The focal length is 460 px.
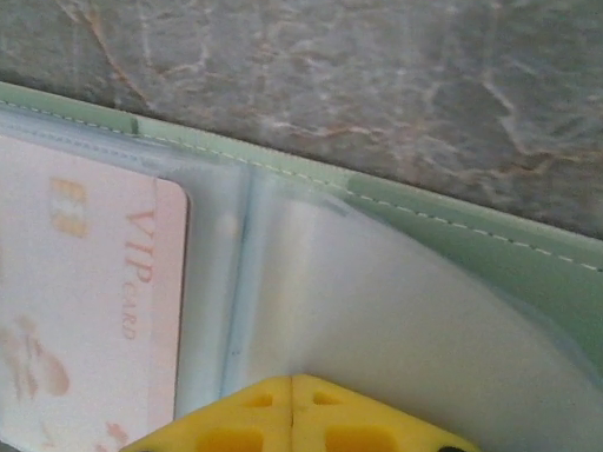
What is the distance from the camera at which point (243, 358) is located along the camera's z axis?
97mm

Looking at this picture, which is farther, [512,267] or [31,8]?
[31,8]

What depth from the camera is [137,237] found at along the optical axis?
9.7cm

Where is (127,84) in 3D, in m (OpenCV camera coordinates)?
(-0.035, -0.029, 0.092)

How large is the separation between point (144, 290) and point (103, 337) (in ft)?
0.07

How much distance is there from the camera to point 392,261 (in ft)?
0.26

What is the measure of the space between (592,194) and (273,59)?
2.14 inches

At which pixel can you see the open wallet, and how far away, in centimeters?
(524, 268), 7.2 centimeters

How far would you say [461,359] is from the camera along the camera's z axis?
0.256 feet

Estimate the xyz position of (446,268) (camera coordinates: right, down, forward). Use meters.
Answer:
(0.024, 0.007, 0.075)

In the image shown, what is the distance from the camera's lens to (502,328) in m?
0.07

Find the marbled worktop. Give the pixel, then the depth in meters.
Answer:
[380, 38], 0.072 meters

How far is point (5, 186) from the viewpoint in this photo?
0.11m

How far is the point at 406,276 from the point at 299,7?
48 millimetres

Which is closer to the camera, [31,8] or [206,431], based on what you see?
[206,431]

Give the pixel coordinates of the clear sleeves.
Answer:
(380, 299)

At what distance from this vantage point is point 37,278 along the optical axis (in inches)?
4.43

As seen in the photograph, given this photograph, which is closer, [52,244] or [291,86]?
[291,86]

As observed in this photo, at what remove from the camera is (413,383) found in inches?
3.24

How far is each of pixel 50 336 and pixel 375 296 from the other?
8.7 cm
